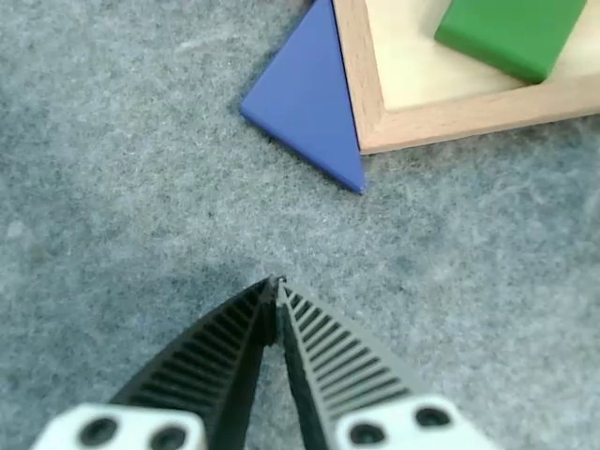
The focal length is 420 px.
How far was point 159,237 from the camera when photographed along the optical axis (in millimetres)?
138

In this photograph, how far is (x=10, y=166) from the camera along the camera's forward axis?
0.144 meters

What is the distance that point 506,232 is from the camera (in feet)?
0.419

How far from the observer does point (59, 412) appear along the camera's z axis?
13.6 cm

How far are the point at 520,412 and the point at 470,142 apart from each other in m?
0.081

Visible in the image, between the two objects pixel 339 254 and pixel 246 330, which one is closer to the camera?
pixel 246 330

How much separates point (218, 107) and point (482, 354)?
4.40 inches

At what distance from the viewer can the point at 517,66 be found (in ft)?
0.408

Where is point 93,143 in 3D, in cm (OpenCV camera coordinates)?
(-6.9, -2.7, 14.2)

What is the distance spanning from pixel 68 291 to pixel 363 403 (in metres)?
0.107

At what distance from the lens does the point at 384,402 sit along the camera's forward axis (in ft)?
0.256

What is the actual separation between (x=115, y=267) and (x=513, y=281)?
0.405 ft

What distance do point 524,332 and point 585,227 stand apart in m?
0.036

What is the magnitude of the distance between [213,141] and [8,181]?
0.071 metres

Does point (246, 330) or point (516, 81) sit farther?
point (516, 81)

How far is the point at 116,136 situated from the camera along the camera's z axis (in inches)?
5.57

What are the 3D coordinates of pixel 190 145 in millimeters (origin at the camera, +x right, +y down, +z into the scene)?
(-36, -26, 139)

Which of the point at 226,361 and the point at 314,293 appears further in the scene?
the point at 314,293

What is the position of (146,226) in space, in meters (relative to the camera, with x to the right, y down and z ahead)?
(-0.050, 0.000, 0.138)

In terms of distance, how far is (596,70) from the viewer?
0.127 m

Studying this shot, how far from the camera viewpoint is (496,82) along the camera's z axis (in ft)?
0.427
